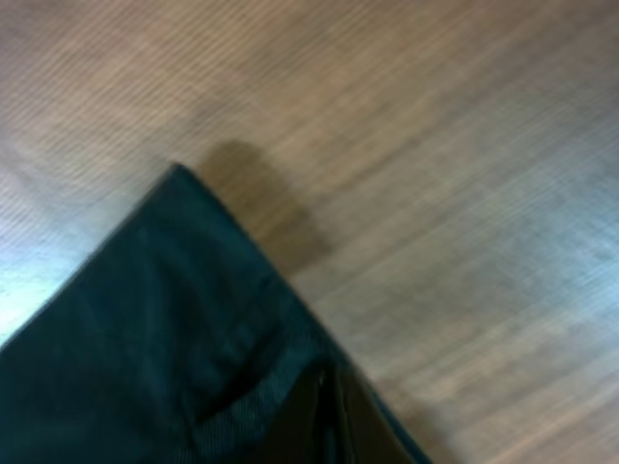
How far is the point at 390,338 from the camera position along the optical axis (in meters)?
0.151

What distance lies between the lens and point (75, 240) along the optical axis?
152 mm

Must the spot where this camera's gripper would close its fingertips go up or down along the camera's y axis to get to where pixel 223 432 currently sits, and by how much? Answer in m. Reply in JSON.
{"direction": "down", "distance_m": 0.045}

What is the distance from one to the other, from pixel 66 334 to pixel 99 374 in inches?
0.78

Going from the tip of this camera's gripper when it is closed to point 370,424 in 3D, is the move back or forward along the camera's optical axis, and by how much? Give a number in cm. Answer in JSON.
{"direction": "back", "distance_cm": 3.1}

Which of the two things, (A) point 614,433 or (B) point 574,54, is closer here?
(B) point 574,54

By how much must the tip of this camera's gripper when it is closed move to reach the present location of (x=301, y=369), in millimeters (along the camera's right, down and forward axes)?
(-7, 17, 62)

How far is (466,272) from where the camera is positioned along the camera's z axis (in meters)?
0.145

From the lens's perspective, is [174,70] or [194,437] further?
[194,437]

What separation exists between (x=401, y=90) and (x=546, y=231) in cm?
6.9

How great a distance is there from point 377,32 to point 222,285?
10.0 centimetres

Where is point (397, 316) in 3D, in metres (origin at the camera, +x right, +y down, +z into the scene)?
(0.032, 0.030, 0.150)

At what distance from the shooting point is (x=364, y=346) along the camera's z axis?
152mm

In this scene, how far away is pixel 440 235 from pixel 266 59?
83mm

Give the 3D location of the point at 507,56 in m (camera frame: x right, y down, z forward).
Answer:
(0.064, -0.057, 0.132)

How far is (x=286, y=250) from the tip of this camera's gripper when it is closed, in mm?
61

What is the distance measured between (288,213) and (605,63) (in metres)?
0.115

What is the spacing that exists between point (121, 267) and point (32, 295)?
0.121 feet

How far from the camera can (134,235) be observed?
0.149 meters

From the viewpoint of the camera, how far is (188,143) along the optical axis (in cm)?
14.4

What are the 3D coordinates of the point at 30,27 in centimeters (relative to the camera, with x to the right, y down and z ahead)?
(-9.2, -6.8, 14.1)

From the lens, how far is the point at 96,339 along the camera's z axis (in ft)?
0.523

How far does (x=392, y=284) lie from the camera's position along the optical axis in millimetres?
148

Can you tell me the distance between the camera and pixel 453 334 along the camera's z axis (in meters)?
0.149

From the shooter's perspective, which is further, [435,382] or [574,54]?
[435,382]
